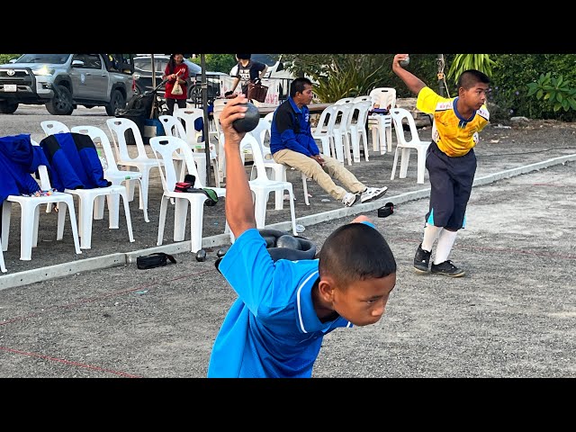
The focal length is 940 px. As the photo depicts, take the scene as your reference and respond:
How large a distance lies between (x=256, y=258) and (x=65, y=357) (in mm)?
3401

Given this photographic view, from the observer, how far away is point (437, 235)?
315 inches

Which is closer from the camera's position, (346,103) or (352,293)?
(352,293)

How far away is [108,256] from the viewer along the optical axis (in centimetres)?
823

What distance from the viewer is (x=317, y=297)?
262cm

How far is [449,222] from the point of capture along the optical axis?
25.9ft

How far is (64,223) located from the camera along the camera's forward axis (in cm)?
967

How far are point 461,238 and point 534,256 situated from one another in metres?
1.07

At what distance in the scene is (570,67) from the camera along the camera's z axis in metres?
21.3

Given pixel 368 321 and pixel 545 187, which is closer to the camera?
pixel 368 321

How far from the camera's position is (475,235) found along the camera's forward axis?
381 inches

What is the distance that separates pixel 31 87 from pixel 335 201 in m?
13.4

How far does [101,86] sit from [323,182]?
48.9 ft

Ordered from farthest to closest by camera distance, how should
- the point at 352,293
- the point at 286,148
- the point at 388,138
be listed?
the point at 388,138
the point at 286,148
the point at 352,293

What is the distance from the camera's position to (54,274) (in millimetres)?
7797

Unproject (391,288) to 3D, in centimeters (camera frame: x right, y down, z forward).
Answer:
(28, 19, 254)

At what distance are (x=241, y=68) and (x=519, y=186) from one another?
4.91 metres

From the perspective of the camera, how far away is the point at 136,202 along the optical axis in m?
11.6

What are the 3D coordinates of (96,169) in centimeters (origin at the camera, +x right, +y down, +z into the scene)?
(-184, -45, 907)

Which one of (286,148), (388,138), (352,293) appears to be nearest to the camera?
(352,293)

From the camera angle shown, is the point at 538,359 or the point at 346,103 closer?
the point at 538,359

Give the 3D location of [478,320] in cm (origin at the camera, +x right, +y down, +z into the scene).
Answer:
(132, 73, 652)

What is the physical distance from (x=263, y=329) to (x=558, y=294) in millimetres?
5002
